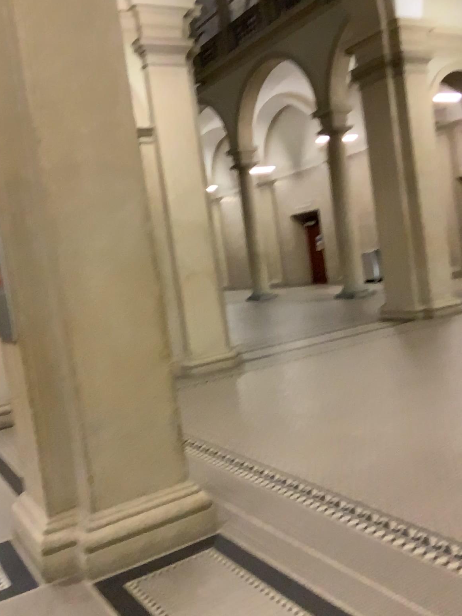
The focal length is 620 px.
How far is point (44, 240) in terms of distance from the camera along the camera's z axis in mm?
3126

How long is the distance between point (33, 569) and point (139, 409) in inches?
37.1

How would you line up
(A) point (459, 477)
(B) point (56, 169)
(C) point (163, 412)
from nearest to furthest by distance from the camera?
(B) point (56, 169), (C) point (163, 412), (A) point (459, 477)

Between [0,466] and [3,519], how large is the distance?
1026 millimetres

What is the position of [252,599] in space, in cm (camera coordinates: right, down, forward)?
(9, 121, 262)

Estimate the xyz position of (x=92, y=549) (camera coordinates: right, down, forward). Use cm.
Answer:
(-69, 120, 311)

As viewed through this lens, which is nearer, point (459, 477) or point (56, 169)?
point (56, 169)

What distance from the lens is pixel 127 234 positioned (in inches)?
127

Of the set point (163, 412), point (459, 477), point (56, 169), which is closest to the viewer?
point (56, 169)

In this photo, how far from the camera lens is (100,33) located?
3.12 meters

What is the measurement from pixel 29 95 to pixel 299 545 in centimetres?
253

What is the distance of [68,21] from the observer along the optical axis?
3.06 metres

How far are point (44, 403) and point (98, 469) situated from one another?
0.44m

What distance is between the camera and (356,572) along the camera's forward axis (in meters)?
2.72

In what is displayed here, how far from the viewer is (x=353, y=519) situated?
3228 mm

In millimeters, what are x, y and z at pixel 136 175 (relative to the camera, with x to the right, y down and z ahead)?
(-498, -700, 3262)

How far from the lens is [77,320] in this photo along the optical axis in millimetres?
3114

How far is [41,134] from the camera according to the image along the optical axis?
3.01 m

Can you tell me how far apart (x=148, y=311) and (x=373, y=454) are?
184cm

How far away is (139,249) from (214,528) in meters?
1.52

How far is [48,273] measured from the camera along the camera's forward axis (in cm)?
315
